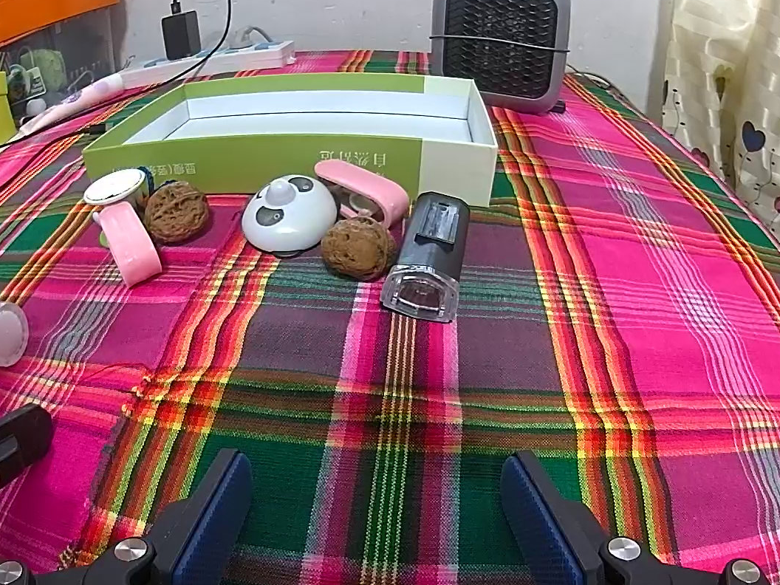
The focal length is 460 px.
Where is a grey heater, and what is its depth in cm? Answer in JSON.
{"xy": [500, 38], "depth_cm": 30.2}
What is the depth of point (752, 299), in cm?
18.1
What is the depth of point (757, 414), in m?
0.13
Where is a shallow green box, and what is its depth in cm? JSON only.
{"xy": [258, 154], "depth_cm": 21.5}
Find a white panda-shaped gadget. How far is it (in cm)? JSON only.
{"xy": [288, 213], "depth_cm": 19.1}
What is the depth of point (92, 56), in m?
0.53
